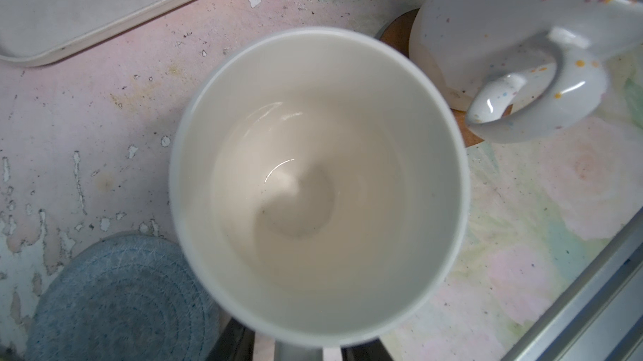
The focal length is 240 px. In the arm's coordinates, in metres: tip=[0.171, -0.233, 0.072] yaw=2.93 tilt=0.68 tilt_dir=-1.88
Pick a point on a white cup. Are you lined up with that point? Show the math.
White cup: pixel (531, 10)
Where the gripper would land if lowered straight down: (294, 305)
Offset right in the picture ≈ 0.093 m
Offset up in the picture ≈ 0.108 m
Picture right, in the arm's axes = (cos(yaw), sin(yaw)) = (cos(2.93), sin(2.93)) = (-0.978, 0.210)
Picture up, in the arm's axes = (-sin(yaw), cos(yaw)) = (-0.210, -0.978)
Move = offset right * picture right + offset up * picture up = 0.093 * (-0.978, 0.210) + 0.108 * (-0.210, -0.978) = (-0.114, -0.086) m
Target = tip + move = (0.171, -0.233) + (-0.114, -0.086) = (0.057, -0.319) m
Distance to move = sqrt((-0.114)^2 + (-0.086)^2) = 0.143 m
Lined up (within 0.02 m)? 0.143 >= 0.02, so no
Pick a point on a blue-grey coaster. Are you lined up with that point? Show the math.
Blue-grey coaster: pixel (125, 305)
Where the gripper would land if lowered straight down: (294, 305)
Offset right in the picture ≈ -0.097 m
Offset up in the picture ≈ -0.016 m
Picture right, in the arm's axes = (cos(yaw), sin(yaw)) = (cos(2.93), sin(2.93)) = (-0.978, 0.210)
Picture up, in the arm's axes = (-sin(yaw), cos(yaw)) = (-0.210, -0.978)
Move = offset right * picture right + offset up * picture up = -0.097 * (-0.978, 0.210) + (-0.016) * (-0.210, -0.978) = (0.098, -0.005) m
Target = tip + move = (0.171, -0.233) + (0.098, -0.005) = (0.269, -0.238) m
Distance to move = sqrt(0.098^2 + (-0.005)^2) = 0.098 m
Lined up (within 0.02 m)? 0.098 >= 0.02, so no
